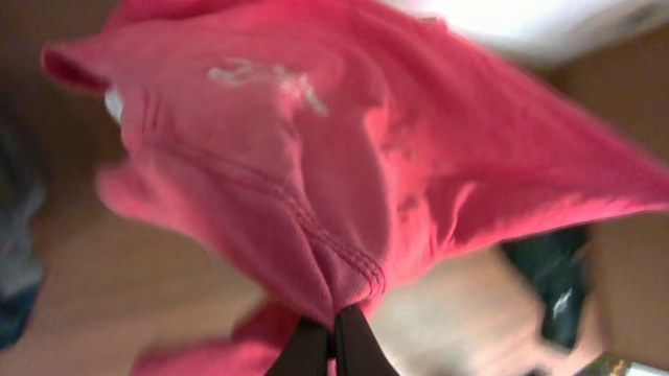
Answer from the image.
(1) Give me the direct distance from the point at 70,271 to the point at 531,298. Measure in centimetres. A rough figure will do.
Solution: Roughly 84 cm.
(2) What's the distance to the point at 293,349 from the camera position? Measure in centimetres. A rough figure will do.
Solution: Roughly 6 cm.
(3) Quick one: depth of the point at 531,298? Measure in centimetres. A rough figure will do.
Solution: Roughly 76 cm.
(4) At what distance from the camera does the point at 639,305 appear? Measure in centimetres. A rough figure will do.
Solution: Roughly 85 cm.
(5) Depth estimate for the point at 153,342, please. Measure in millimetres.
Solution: Roughly 378 mm.
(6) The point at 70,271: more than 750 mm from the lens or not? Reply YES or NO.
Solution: NO.
